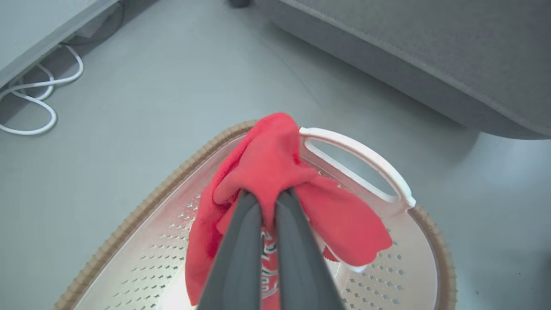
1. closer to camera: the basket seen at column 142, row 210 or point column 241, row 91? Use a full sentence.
The nearer to the camera, of the basket seen at column 142, row 210 and point column 241, row 91, is the basket seen at column 142, row 210.
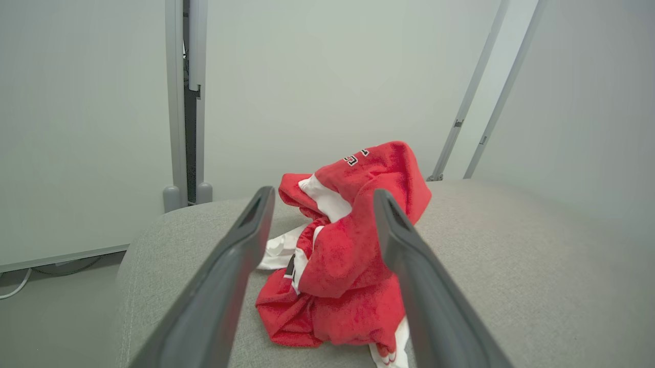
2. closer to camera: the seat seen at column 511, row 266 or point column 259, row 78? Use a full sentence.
The nearer to the camera, of the seat seen at column 511, row 266 and point column 259, row 78, is the seat seen at column 511, row 266.
